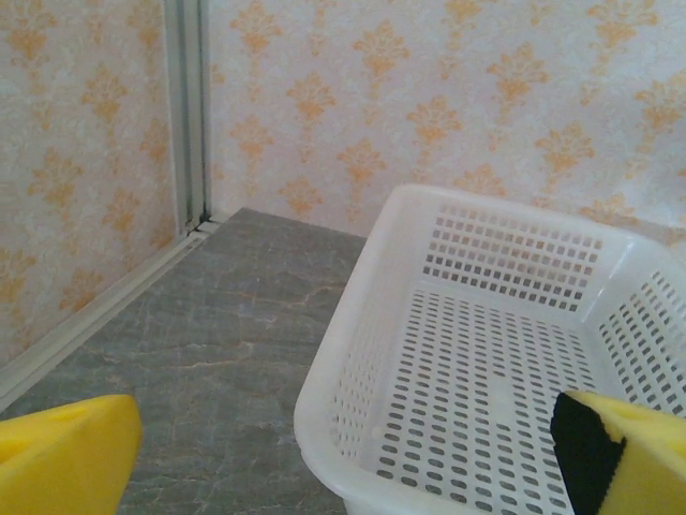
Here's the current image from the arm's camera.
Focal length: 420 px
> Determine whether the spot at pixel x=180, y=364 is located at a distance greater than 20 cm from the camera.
yes
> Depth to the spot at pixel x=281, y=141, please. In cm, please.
52.4 cm
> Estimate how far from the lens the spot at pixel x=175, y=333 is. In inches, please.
14.2 in
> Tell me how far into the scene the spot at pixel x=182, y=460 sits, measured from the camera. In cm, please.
26.7 cm
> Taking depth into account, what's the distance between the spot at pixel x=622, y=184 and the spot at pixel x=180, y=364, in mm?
473 mm
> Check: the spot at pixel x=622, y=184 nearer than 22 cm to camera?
no
